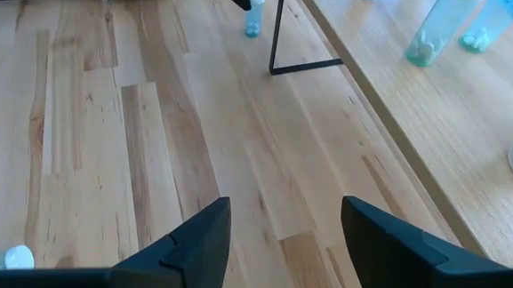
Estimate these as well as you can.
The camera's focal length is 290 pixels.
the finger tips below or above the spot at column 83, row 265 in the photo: above
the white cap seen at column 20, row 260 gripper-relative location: left: 21.8 cm, down: 11.0 cm, forward: 10.0 cm
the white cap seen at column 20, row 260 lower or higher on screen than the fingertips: lower
